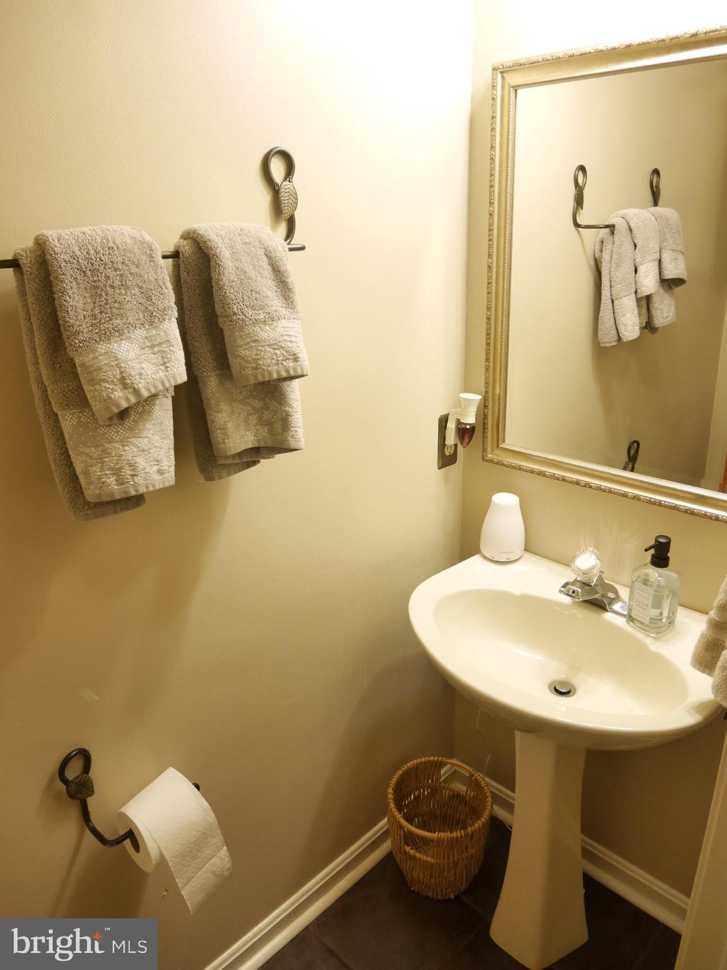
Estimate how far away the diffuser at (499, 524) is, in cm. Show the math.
Edges: (502, 492), (502, 564)
Actual size ≈ 15.5 cm
Size in pixels = 564 − 492 = 72 px
Focal length ≈ 670 px
Depth = focal length × actual size ÷ size in pixels = 670 × 15.5 ÷ 72 = 144.2 cm
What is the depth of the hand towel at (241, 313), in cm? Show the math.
Edges: (227, 224), (257, 384)
Actual size ≈ 22.1 cm
Size in pixels = √((257 − 227)² + (384 − 224)²) = 163 px
Depth = focal length × actual size ÷ size in pixels = 670 × 22.1 ÷ 163 = 90.8 cm
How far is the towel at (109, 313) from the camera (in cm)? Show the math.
Edges: (49, 231), (107, 421)
Actual size ≈ 22.9 cm
Size in pixels = √((107 − 49)² + (421 − 231)²) = 199 px
Depth = focal length × actual size ÷ size in pixels = 670 × 22.9 ÷ 199 = 77.1 cm
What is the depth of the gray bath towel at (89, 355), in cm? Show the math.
Edges: (81, 229), (130, 509)
Actual size ≈ 34.5 cm
Size in pixels = √((130 − 81)² + (509 − 229)²) = 284 px
Depth = focal length × actual size ÷ size in pixels = 670 × 34.5 ÷ 284 = 81.4 cm
